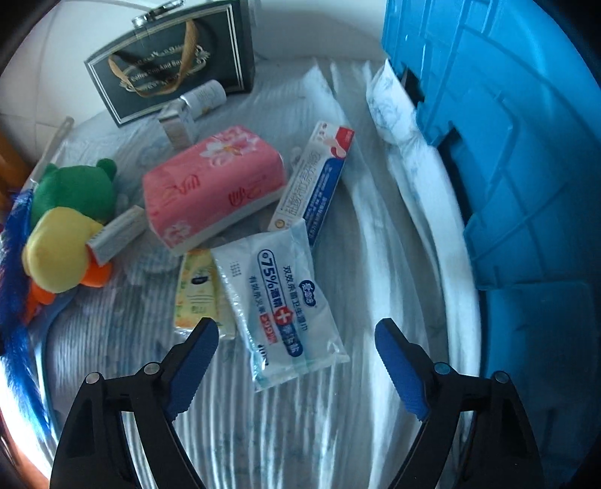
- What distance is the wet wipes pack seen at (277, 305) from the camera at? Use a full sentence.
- Looking through the camera, the wet wipes pack seen at (277, 305) is about 139 mm away.
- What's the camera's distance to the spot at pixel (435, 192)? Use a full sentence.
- The distance from the camera to the spot at pixel (435, 192) is 147 mm.
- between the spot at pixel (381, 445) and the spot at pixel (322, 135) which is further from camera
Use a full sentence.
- Of the two, the spot at pixel (381, 445) and the spot at pixel (322, 135), the farther is the spot at pixel (322, 135).
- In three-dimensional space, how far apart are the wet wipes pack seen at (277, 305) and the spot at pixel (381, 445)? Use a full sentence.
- The distance from the wet wipes pack seen at (277, 305) to the spot at pixel (381, 445) is 134 mm.
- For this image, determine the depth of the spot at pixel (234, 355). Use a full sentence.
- The spot at pixel (234, 355) has a depth from the camera of 156 mm.
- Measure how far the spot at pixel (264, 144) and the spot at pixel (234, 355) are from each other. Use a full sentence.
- Taking depth into account, the spot at pixel (264, 144) and the spot at pixel (234, 355) are 161 mm apart.
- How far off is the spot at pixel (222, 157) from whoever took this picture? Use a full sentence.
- Relative to the camera, the spot at pixel (222, 157) sits at a depth of 160 mm.
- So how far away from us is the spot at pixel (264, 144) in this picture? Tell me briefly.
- The spot at pixel (264, 144) sits 165 mm from the camera.
